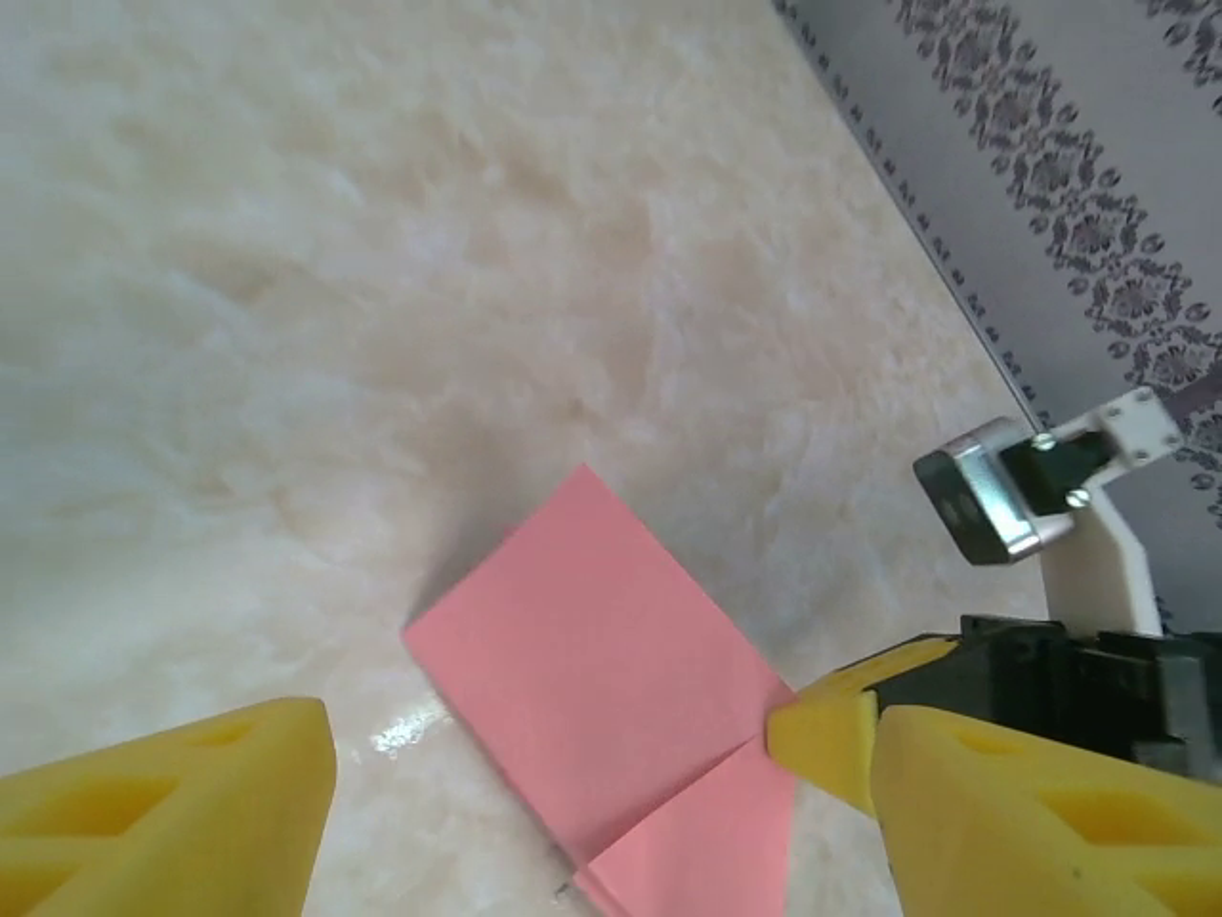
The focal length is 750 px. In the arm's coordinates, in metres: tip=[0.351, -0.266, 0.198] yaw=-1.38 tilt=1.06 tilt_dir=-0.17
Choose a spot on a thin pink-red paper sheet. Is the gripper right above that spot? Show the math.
Thin pink-red paper sheet: pixel (617, 698)
Going straight down, the gripper lands at: (293, 816)
Error right in the picture ≈ 0.083 m
Error up in the picture ≈ 0.036 m
Picture right, in the arm's axes = (cos(yaw), sin(yaw)) = (cos(-1.38), sin(-1.38)) = (0.190, -0.982)
Picture up, in the arm's axes = (-sin(yaw), cos(yaw)) = (0.982, 0.190)
Move = error right × picture right + error up × picture up = 0.083 × (0.190, -0.982) + 0.036 × (0.982, 0.190) = (0.051, -0.075) m
Target = tip + move = (0.351, -0.266) + (0.051, -0.075) = (0.402, -0.341) m
Distance to move = √(0.051² + (-0.075)²) = 0.091 m
Lined up (within 0.02 m)? 0.091 ≥ 0.02, so no
